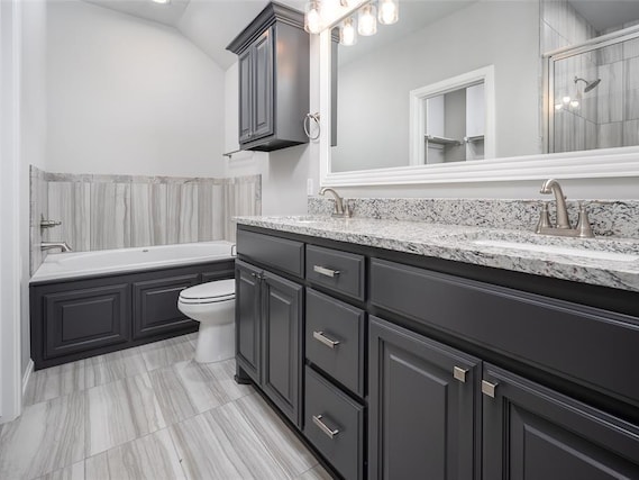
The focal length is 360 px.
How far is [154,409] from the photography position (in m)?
1.80

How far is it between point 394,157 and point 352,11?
0.89 meters

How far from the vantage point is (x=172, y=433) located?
162 centimetres

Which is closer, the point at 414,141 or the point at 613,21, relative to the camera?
the point at 613,21

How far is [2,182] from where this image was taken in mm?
1692

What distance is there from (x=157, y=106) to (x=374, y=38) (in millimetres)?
2358

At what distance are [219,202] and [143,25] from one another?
67.1 inches

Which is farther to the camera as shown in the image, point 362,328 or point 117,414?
point 117,414

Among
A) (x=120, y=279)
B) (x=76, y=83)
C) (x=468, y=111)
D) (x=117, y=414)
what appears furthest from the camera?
(x=76, y=83)

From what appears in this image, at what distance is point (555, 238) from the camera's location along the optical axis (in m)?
1.04

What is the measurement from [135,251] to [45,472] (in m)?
2.06

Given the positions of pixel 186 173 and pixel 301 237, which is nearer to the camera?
pixel 301 237

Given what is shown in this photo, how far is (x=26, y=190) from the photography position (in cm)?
205

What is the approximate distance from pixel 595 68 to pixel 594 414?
1.03 m

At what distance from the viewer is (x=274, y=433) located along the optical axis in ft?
5.30

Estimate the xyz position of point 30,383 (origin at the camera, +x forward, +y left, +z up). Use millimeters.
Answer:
(2068, 1593, -795)

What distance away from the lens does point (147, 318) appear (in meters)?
2.60

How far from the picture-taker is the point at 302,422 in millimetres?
1424

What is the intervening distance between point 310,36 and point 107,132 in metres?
2.02

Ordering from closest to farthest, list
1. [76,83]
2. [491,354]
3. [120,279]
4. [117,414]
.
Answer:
[491,354] → [117,414] → [120,279] → [76,83]

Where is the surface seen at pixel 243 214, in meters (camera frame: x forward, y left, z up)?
(3.43, 0.71, 0.24)

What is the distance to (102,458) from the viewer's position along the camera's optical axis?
147 cm

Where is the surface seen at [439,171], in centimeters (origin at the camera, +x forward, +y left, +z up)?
(153, -52, 30)
